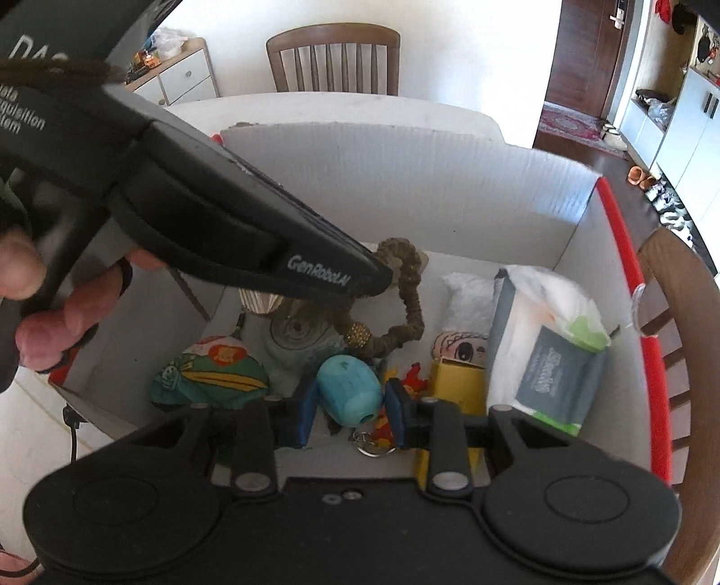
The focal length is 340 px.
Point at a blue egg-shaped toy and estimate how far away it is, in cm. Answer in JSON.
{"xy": [351, 393], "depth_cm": 12.8}
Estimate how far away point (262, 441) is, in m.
0.071
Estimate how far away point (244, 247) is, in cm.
7.1
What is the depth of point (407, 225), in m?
0.270
